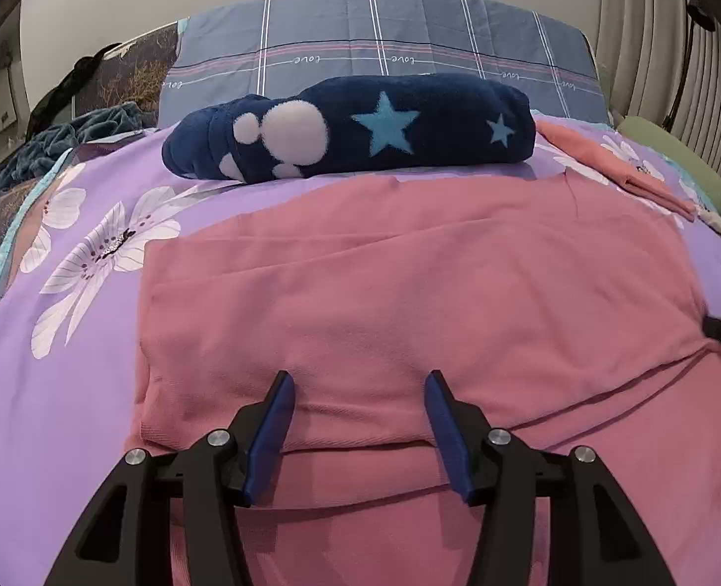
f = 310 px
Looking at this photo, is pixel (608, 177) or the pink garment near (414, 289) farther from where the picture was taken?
Pixel (608, 177)
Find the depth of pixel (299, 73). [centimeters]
59.6 centimeters
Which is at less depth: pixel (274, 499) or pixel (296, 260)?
Pixel (274, 499)
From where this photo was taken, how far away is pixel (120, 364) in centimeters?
12.4 centimeters
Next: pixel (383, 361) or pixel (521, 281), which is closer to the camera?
Pixel (383, 361)
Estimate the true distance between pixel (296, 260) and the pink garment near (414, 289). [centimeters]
6.1 centimeters
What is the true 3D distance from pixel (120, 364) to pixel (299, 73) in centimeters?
74.5 centimeters
